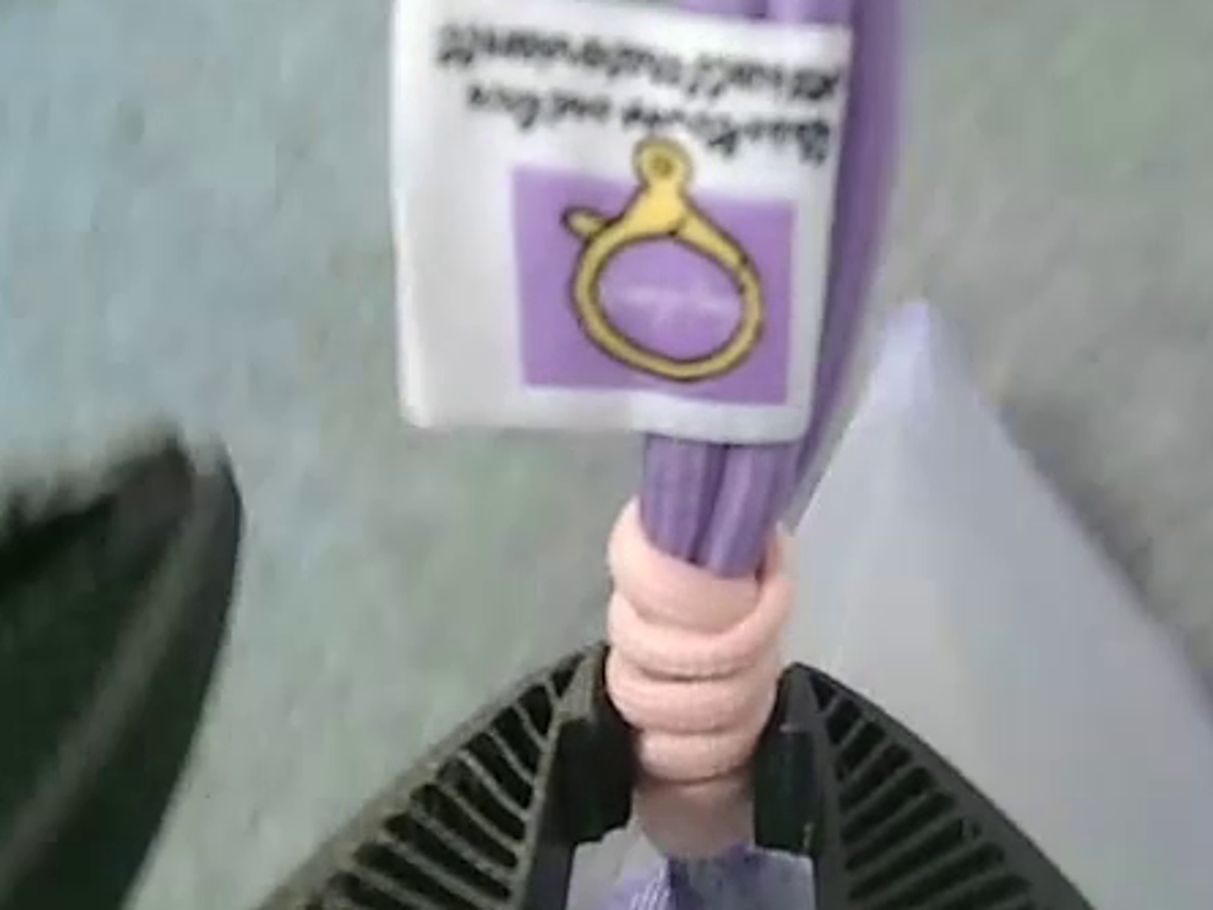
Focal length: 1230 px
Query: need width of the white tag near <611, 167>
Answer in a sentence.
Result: The physical width of the white tag near <611, 167> comes out to 2.9 cm.
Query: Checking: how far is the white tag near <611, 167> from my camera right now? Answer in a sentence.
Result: Along the camera's viewing axis, the white tag near <611, 167> is 8.1 cm out.
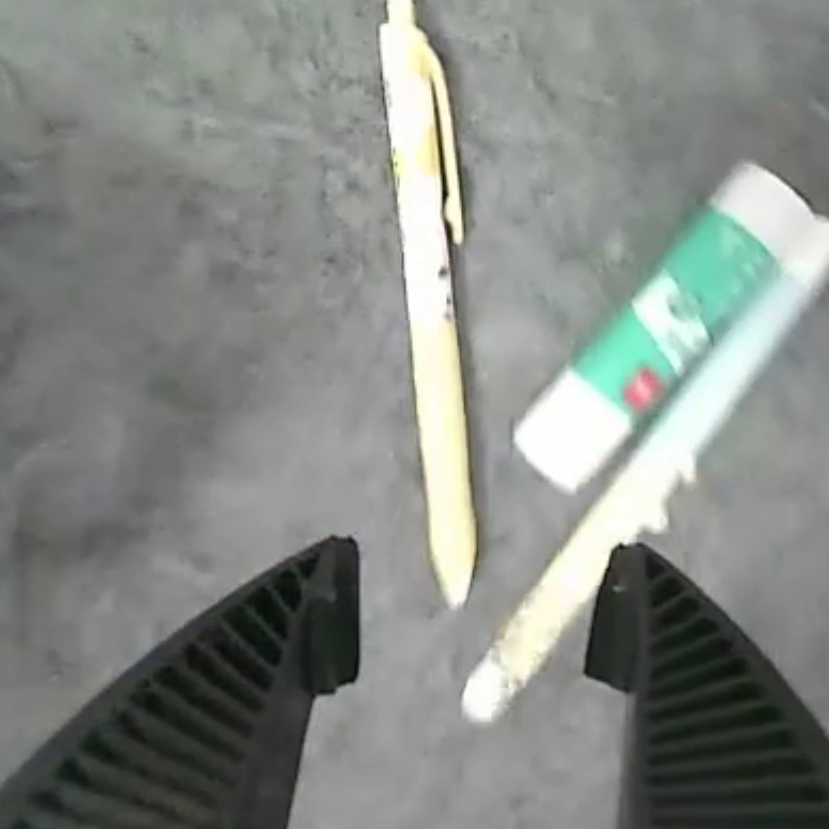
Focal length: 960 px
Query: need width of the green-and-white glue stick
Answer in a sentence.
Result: The physical width of the green-and-white glue stick comes out to 2.0 cm.
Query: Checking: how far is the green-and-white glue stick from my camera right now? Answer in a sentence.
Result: Along the camera's viewing axis, the green-and-white glue stick is 21.5 cm out.
